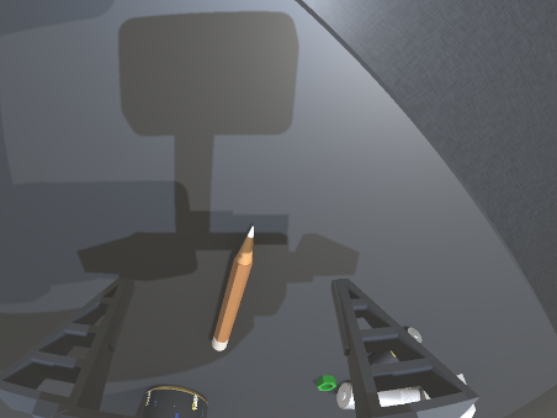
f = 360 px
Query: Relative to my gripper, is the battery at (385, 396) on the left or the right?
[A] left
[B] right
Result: [B]
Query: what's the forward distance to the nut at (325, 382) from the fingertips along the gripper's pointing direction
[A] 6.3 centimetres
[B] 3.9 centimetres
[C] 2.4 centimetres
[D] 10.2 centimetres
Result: [B]
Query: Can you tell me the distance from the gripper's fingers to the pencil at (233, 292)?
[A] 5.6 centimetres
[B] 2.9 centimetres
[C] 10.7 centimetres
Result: [A]
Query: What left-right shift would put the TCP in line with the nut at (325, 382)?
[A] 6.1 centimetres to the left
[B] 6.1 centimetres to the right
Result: [B]
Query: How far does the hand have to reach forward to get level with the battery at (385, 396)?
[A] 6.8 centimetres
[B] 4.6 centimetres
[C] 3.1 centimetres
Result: [C]
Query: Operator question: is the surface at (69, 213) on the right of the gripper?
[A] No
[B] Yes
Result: [A]
